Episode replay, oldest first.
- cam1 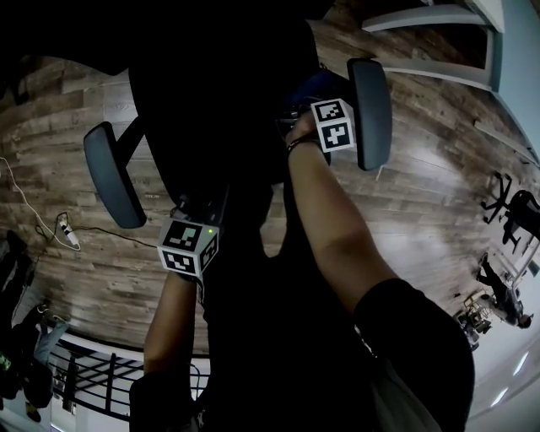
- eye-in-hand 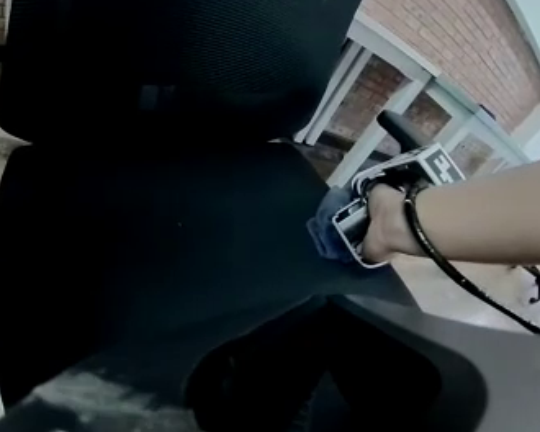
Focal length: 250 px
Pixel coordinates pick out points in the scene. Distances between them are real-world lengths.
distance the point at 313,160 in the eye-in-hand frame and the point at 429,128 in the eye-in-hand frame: 96.9 centimeters
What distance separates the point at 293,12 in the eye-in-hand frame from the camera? 26.1 centimeters
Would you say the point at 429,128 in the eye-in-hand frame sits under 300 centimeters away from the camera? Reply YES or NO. YES
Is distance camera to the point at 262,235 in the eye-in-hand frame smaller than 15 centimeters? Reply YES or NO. NO
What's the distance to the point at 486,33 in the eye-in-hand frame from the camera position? 85.7 centimeters
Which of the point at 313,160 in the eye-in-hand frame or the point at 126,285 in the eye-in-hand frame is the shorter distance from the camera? the point at 126,285 in the eye-in-hand frame
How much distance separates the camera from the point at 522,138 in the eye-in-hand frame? 147.7 centimeters
